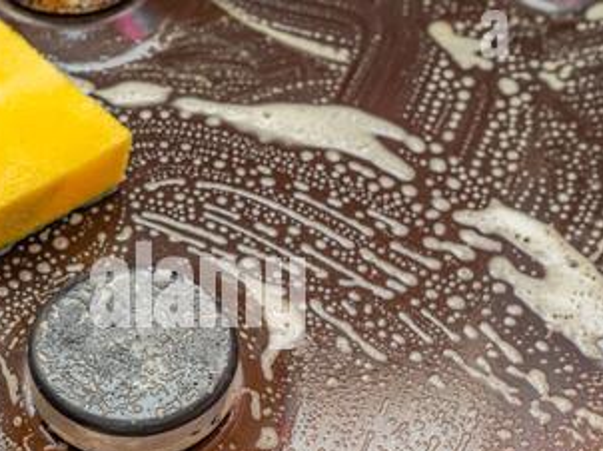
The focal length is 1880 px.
Query: I want to know how far the burner cap seen at (132, 364) is from the camera. Report lengths in cm. No need to be exact.
Result: around 70 cm
